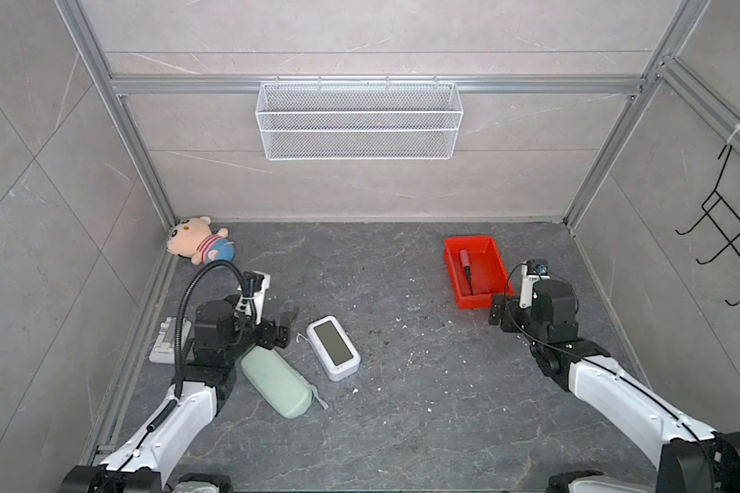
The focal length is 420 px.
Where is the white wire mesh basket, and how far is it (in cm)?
(292, 128), 90.2 cm
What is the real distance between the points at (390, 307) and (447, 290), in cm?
15.9
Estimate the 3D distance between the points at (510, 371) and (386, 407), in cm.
29.3
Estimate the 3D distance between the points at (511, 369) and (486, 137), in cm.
56.5
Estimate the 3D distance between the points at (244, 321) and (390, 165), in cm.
60.1
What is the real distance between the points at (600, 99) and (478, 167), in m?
0.314
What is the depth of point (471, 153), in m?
1.093
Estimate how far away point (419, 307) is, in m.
1.046
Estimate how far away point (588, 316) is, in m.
1.038
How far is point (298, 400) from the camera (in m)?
0.862
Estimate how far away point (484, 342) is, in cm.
98.8
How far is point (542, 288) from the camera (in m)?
0.695
